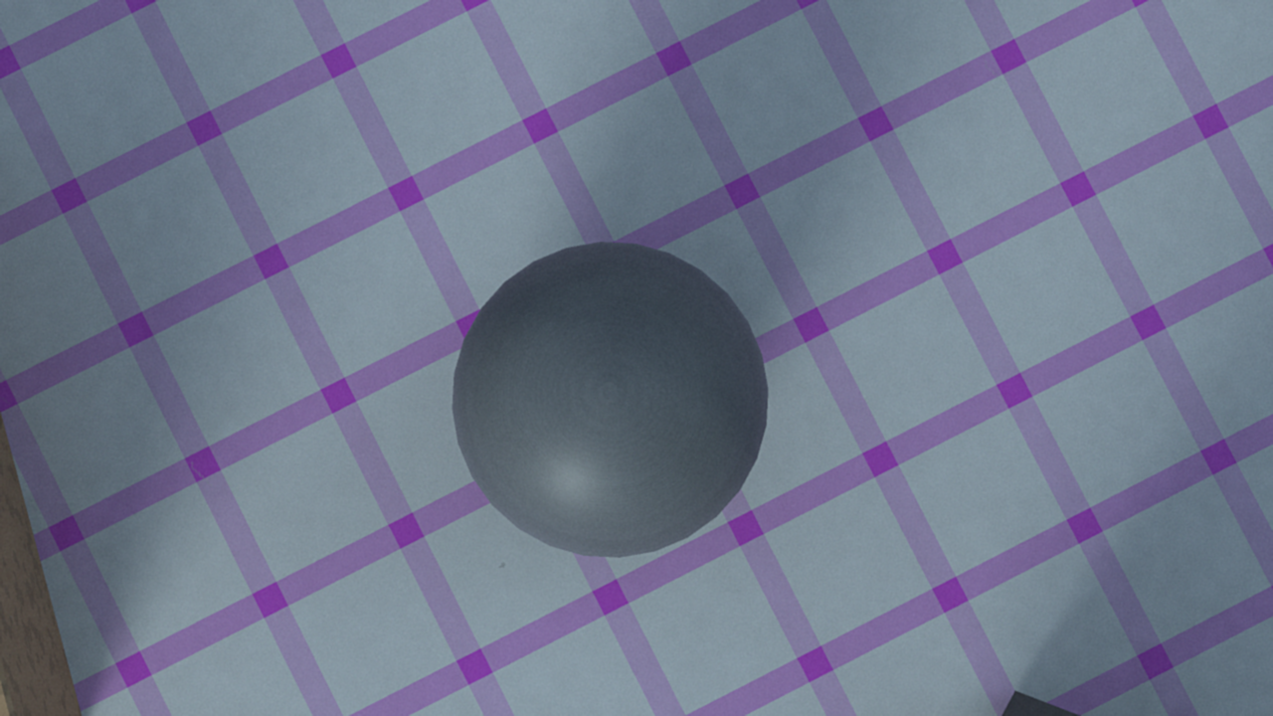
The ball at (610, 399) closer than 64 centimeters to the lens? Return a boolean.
true

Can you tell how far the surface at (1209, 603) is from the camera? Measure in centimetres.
about 49.1 centimeters

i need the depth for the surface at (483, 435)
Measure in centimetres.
about 44.7 centimeters

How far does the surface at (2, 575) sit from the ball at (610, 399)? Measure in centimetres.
about 11.4 centimeters

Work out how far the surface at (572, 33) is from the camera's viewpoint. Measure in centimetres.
about 49.8 centimeters

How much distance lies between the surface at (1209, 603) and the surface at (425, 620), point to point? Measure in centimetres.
about 14.9 centimeters

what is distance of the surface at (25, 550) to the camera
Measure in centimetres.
about 47.9 centimeters

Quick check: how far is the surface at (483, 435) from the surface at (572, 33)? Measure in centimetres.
about 9.2 centimeters

